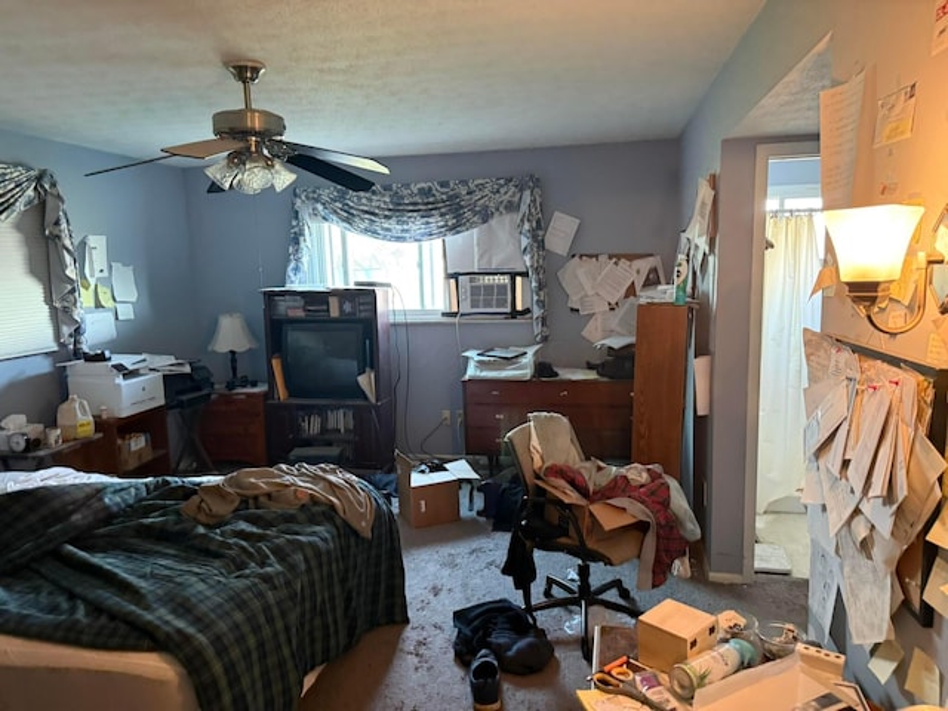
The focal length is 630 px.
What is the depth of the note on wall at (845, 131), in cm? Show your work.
Edge pixels: (843, 82), (829, 208)
Real span ≈ 27.8 cm
Span in pixels = sqrt((843 - 829)^2 + (208 - 82)^2) = 127 px
Depth = focal length * real span / span in pixels = 630 * 27.8 / 127 = 137.9 cm
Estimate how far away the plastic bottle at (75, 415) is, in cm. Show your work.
Edge pixels: (75, 395), (75, 440)
Real span ≈ 26.3 cm
Span in pixels = 440 - 395 = 45 px
Depth = focal length * real span / span in pixels = 630 * 26.3 / 45 = 368.2 cm
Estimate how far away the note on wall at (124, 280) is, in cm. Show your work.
Edge pixels: (122, 263), (126, 303)
Real span ≈ 28.3 cm
Span in pixels = sqrt((126 - 122)^2 + (303 - 263)^2) = 40 px
Depth = focal length * real span / span in pixels = 630 * 28.3 / 40 = 445.7 cm
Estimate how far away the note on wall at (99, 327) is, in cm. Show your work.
Edge pixels: (99, 308), (99, 346)
Real span ≈ 25.3 cm
Span in pixels = 346 - 308 = 38 px
Depth = focal length * real span / span in pixels = 630 * 25.3 / 38 = 419.4 cm
